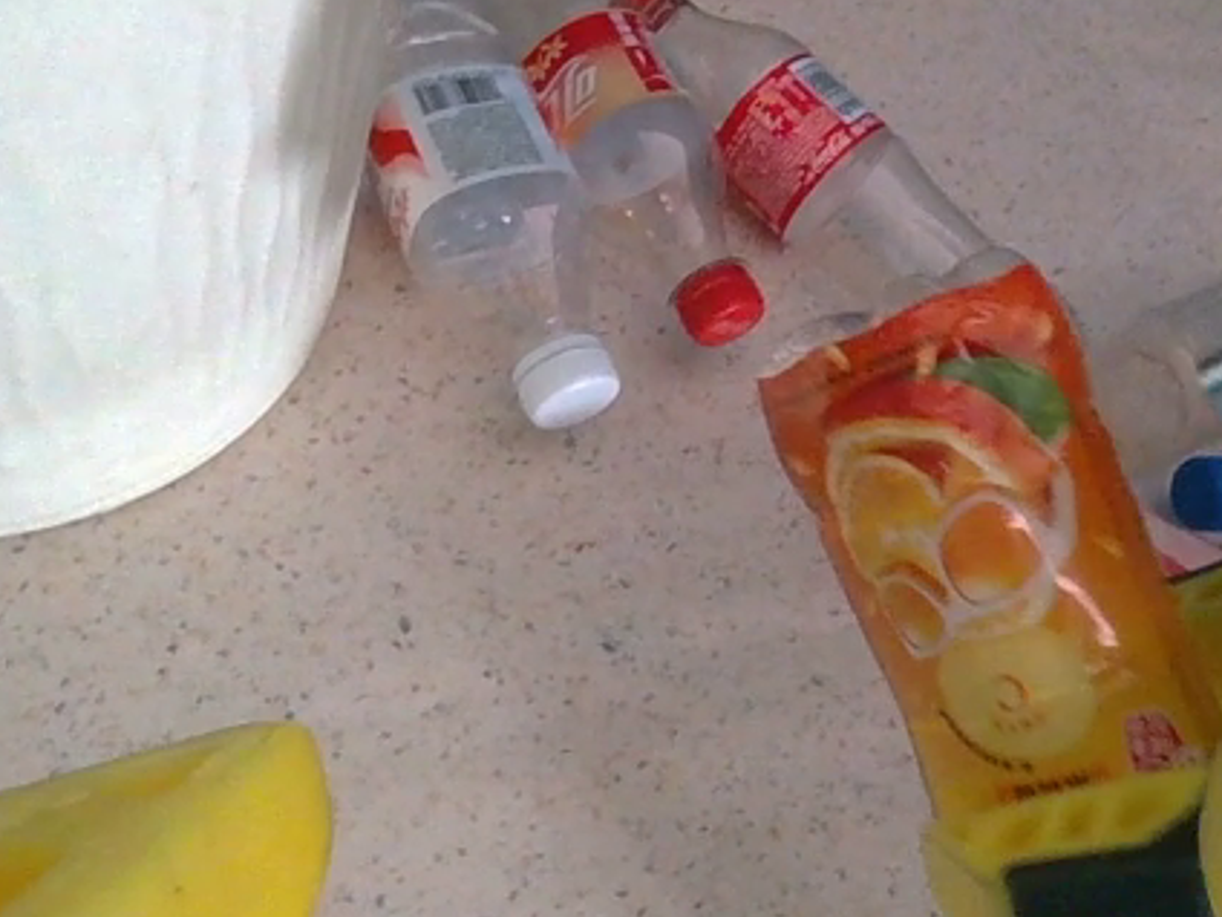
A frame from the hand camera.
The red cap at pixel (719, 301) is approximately 3.0 centimeters in width.
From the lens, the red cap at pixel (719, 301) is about 39.5 centimeters away.
